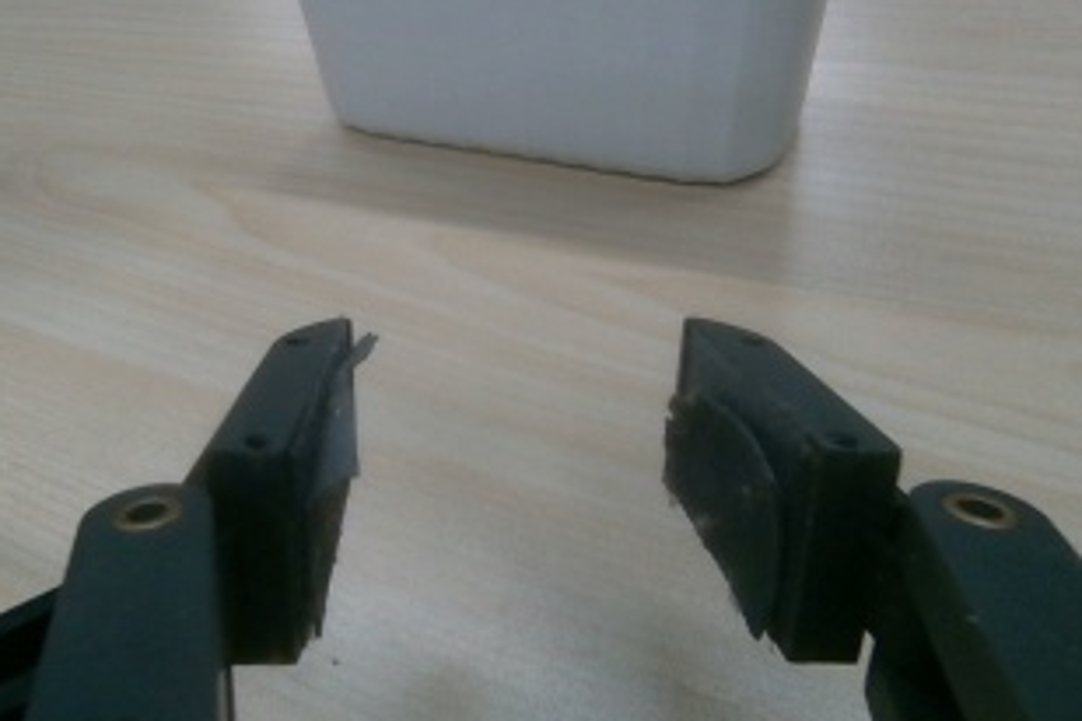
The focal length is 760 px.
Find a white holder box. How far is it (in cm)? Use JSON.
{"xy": [586, 36], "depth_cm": 19.2}
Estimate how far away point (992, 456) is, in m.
0.137
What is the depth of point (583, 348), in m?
0.170
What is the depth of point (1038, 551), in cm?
6.1
